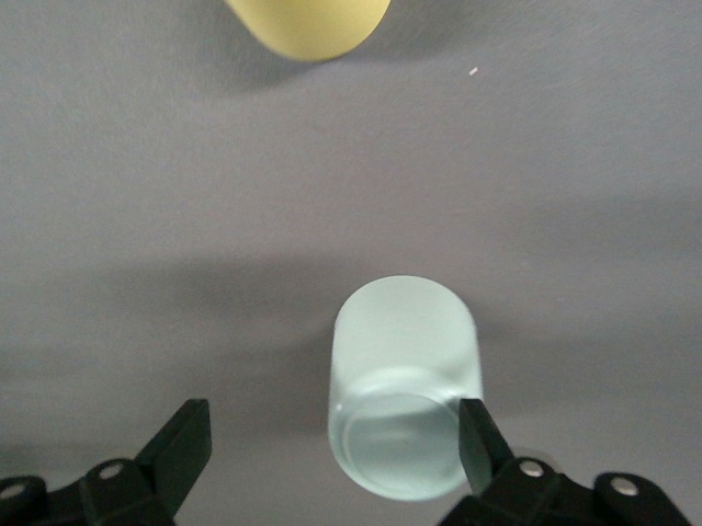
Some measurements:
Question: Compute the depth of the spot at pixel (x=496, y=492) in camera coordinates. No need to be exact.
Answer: 4 in

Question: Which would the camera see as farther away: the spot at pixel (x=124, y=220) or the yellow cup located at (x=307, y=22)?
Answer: the spot at pixel (x=124, y=220)

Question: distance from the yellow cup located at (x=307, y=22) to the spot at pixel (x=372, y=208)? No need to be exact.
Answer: 4 in

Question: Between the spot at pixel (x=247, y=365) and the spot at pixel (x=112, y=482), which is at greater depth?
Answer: the spot at pixel (x=247, y=365)

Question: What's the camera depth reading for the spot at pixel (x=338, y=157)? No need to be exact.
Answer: 8 in

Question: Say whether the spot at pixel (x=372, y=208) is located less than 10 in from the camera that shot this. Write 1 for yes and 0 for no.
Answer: 1

